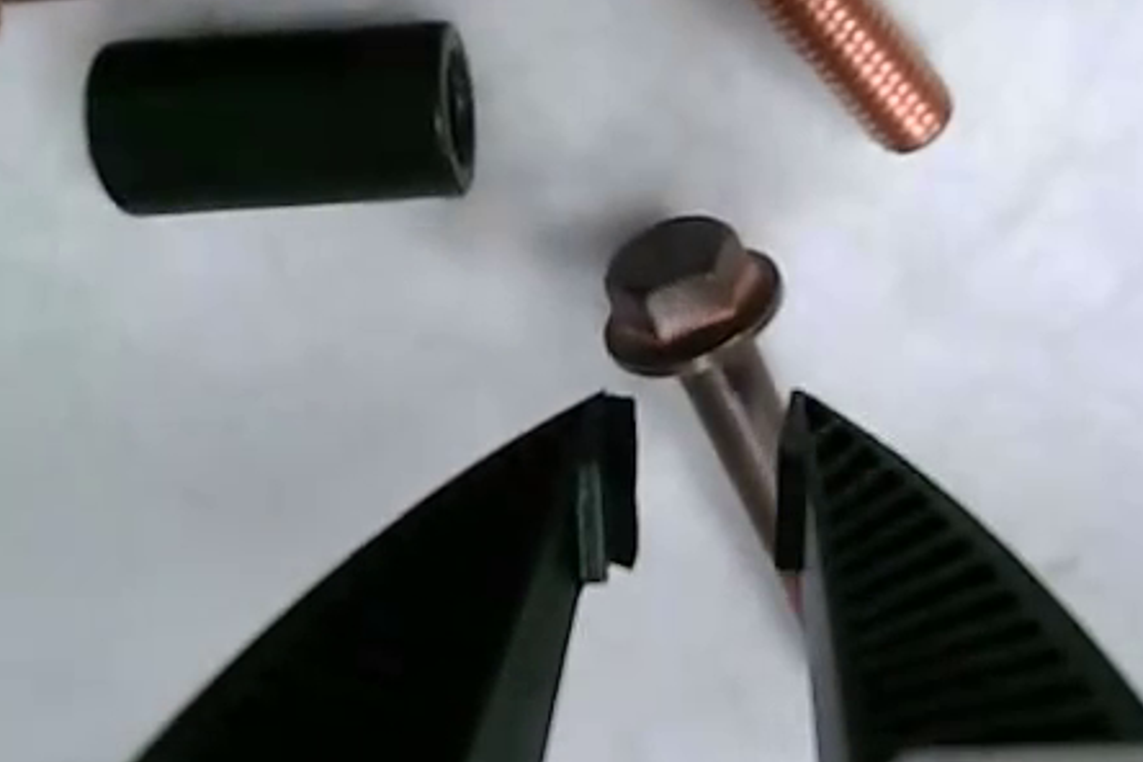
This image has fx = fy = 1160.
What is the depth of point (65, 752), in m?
0.18
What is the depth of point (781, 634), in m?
0.17
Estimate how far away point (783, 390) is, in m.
0.16
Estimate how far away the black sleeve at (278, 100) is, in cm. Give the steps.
Real span: about 1.9 cm
Opposite edges: (274, 32), (285, 204)
Span in the image = sqrt((285 - 274)^2 + (204 - 32)^2) = 172 px
Distance = focal length * real span / span in the image = 1160 * 1.9 / 172 = 12.8 cm
